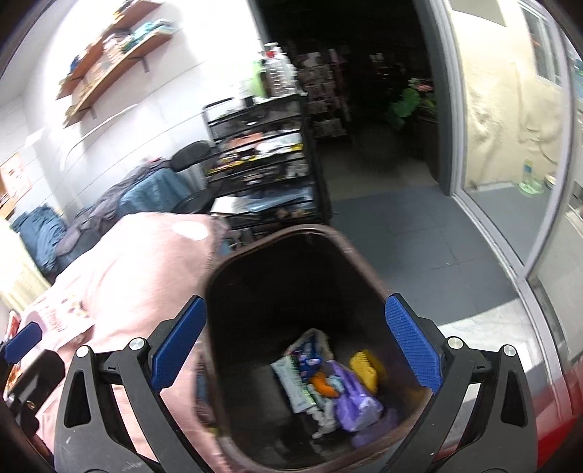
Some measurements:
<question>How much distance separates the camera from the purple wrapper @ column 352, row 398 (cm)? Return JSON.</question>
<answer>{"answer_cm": 29.9}</answer>
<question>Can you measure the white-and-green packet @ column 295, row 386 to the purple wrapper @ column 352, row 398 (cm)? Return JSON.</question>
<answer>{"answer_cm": 11.5}</answer>
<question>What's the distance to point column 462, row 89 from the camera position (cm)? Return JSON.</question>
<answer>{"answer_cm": 79.6}</answer>
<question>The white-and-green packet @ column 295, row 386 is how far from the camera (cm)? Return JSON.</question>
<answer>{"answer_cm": 36.0}</answer>
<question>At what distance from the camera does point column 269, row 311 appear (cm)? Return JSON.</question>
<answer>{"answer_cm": 39.5}</answer>
